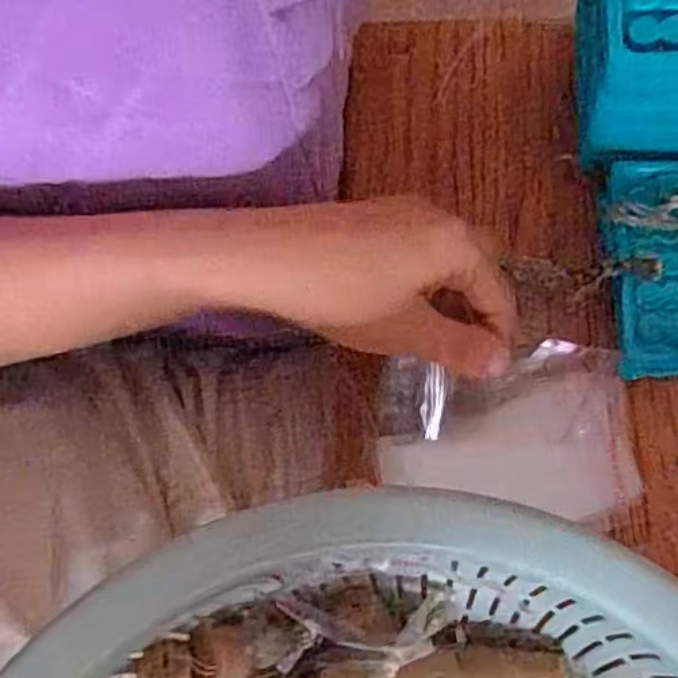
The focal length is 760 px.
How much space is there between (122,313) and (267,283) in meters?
0.058

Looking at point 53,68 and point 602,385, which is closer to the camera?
point 53,68

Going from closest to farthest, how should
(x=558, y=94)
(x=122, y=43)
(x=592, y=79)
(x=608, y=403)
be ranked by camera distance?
(x=122, y=43) → (x=592, y=79) → (x=608, y=403) → (x=558, y=94)

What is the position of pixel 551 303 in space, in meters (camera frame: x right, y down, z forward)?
(0.098, -0.016, 0.341)

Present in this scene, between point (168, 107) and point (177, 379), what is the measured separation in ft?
0.609

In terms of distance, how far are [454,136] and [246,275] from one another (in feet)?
0.537

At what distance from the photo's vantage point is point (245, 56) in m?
0.246

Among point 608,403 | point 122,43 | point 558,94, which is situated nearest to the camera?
point 122,43

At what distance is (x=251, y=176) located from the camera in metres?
0.290

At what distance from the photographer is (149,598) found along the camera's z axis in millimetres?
231

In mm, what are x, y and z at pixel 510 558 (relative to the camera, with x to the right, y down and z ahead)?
(53, 67, 226)

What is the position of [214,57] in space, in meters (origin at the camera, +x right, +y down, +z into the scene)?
(-0.037, -0.086, 0.238)

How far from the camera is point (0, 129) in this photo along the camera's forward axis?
0.276 m

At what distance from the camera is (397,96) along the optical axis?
1.264 ft

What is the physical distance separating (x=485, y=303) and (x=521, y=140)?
0.120m

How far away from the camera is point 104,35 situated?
227 millimetres

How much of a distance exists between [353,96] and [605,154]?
128 mm

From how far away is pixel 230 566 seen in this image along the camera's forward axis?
0.765 ft

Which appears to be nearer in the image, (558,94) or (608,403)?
(608,403)

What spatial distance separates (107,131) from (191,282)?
58mm

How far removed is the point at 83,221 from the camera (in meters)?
0.291

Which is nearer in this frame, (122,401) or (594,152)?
(594,152)

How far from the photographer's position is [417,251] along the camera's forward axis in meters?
0.275
